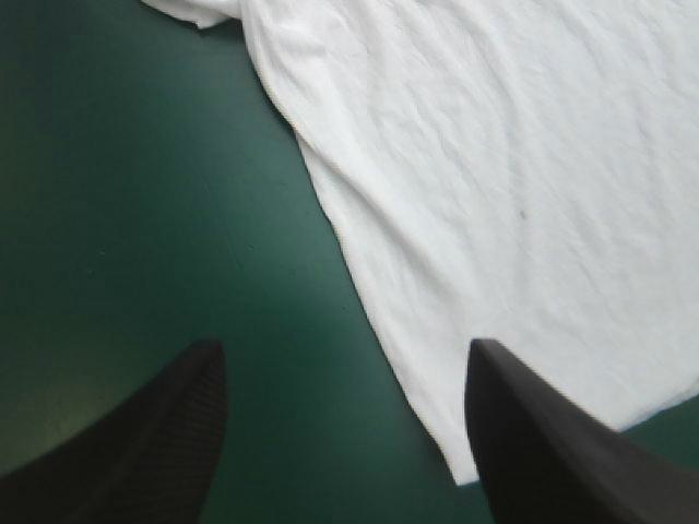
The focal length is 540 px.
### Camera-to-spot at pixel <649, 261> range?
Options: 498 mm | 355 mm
355 mm

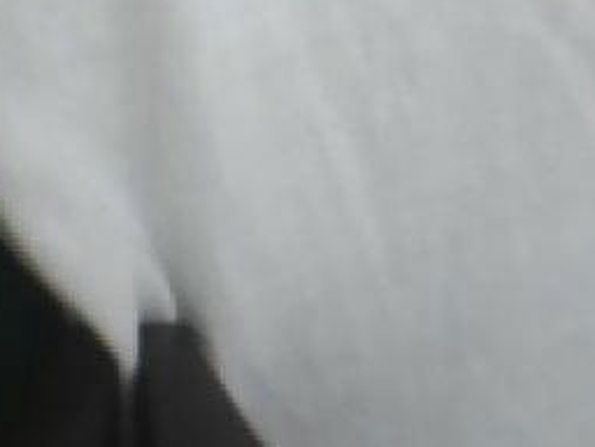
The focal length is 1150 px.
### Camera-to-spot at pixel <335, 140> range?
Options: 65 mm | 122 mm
122 mm

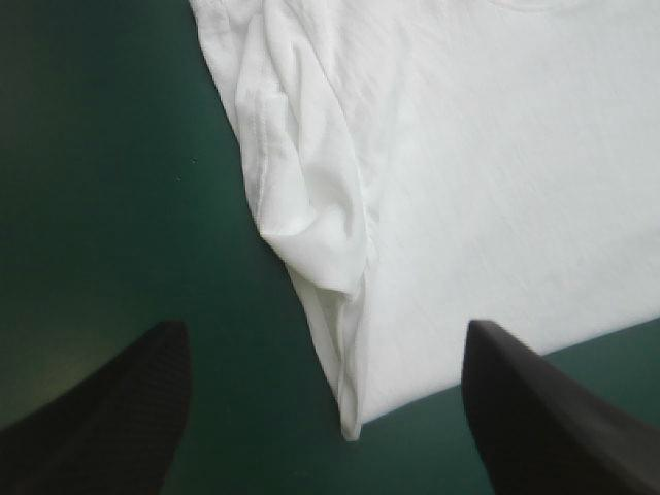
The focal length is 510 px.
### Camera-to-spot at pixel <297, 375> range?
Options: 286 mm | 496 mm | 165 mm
286 mm

